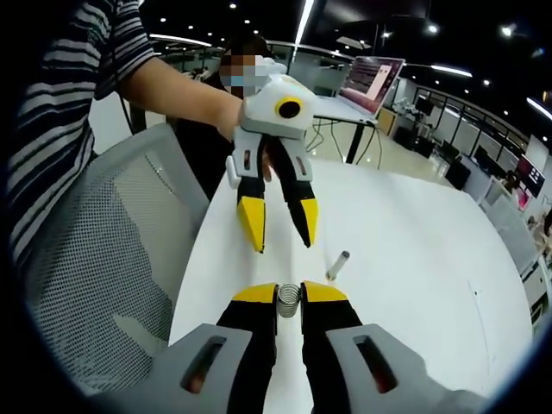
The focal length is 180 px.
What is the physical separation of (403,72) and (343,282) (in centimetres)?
591.5

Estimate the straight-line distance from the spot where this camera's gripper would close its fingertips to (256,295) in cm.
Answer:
4.0

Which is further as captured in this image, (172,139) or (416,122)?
(416,122)

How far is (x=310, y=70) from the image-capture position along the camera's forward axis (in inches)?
151.01

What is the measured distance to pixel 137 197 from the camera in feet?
0.61

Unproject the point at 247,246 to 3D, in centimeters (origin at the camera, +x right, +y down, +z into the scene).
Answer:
(-5.5, 6.4, 27.1)

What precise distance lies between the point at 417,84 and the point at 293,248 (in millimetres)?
5897

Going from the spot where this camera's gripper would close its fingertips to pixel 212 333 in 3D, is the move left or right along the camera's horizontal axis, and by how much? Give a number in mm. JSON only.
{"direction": "left", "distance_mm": 30}

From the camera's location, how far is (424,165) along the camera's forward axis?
326.7 centimetres

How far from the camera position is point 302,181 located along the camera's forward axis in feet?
0.61

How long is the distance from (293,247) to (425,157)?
5.33 m

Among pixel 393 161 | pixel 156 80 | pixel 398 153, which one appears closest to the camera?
pixel 156 80

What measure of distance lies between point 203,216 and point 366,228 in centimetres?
31.8

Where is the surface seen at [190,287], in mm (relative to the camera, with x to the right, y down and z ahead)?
(-124, 110, 202)

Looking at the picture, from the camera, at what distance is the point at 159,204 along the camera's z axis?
22.6cm

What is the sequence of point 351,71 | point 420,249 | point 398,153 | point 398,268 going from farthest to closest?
point 398,153
point 351,71
point 420,249
point 398,268

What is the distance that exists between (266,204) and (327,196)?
14.1 cm

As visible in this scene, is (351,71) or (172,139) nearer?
(172,139)

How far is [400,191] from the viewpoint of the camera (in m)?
0.48

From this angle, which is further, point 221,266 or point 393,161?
point 393,161

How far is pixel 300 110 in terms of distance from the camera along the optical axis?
0.17 metres

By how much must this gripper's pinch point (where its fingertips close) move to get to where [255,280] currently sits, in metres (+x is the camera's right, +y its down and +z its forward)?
(-0.041, 0.040, 0.103)

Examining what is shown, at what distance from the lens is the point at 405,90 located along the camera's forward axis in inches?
139.35

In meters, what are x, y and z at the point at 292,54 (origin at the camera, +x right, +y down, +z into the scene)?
(0.254, -3.943, 3.606)

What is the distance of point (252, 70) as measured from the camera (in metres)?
0.15

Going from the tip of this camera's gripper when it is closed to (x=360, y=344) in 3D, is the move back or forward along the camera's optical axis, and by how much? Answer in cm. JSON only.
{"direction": "back", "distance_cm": 7.6}

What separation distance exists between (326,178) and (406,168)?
10.565ft
